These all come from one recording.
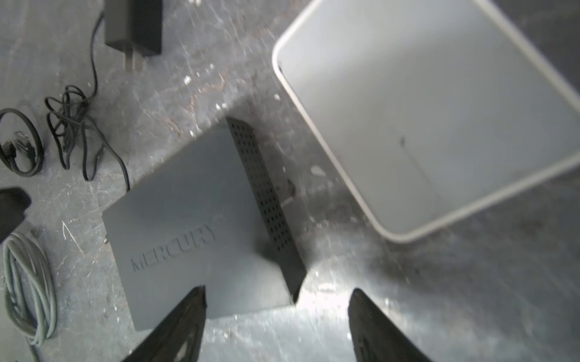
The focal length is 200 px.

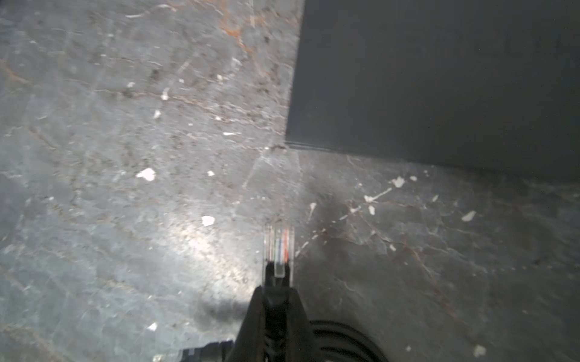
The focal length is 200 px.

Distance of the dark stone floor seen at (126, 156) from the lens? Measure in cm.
13.9
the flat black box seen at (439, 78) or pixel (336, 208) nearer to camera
flat black box seen at (439, 78)
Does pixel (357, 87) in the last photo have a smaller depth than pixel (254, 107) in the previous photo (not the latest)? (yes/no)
yes
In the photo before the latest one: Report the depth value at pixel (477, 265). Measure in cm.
9.0
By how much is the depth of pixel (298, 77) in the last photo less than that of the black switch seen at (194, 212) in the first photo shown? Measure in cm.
3.3
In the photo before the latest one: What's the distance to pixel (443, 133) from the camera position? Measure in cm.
7.4
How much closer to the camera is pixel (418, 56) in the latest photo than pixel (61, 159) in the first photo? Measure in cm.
15.6
